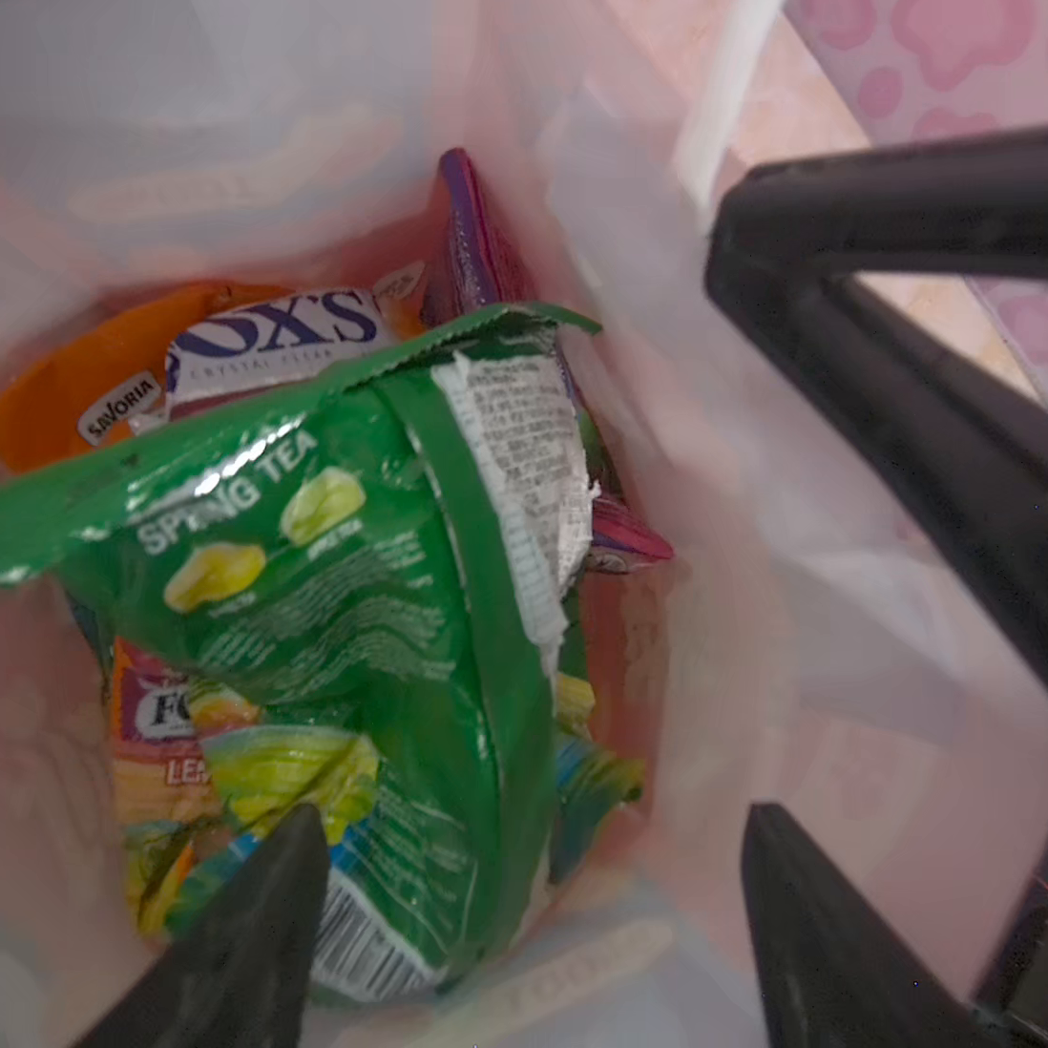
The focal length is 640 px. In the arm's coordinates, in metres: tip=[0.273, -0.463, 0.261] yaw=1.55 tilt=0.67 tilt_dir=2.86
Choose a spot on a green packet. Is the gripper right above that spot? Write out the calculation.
Green packet: at (336, 540)
Where the gripper would land: (497, 788)
Offset right in the image: about -0.031 m
Offset up in the image: about 0.042 m
Image right, in the arm's axes = (cos(yaw), sin(yaw)) = (cos(1.55), sin(1.55)) = (0.021, 1.000)
Image up, in the arm's axes = (-sin(yaw), cos(yaw)) = (-1.000, 0.021)
Move = offset right * image right + offset up * image up = -0.031 * (0.021, 1.000) + 0.042 * (-1.000, 0.021) = (-0.043, -0.030) m
New position = tip + move = (0.273, -0.463) + (-0.043, -0.030) = (0.230, -0.493) m
Distance to move = sqrt((-0.043)^2 + (-0.030)^2) = 0.052 m
Lined up (within 0.02 m)? 0.052 >= 0.02, so no
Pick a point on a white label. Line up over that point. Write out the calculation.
White label: at (132, 397)
Where the gripper would land: (497, 788)
Offset right in the image: about -0.089 m
Offset up in the image: about 0.082 m
Image right, in the arm's axes = (cos(yaw), sin(yaw)) = (cos(1.55), sin(1.55)) = (0.021, 1.000)
Image up, in the arm's axes = (-sin(yaw), cos(yaw)) = (-1.000, 0.021)
Move = offset right * image right + offset up * image up = -0.089 * (0.021, 1.000) + 0.082 * (-1.000, 0.021) = (-0.084, -0.087) m
New position = tip + move = (0.273, -0.463) + (-0.084, -0.087) = (0.189, -0.550) m
Distance to move = sqrt((-0.084)^2 + (-0.087)^2) = 0.121 m
Lined up before the move (within 0.02 m)? 0.121 >= 0.02, so no
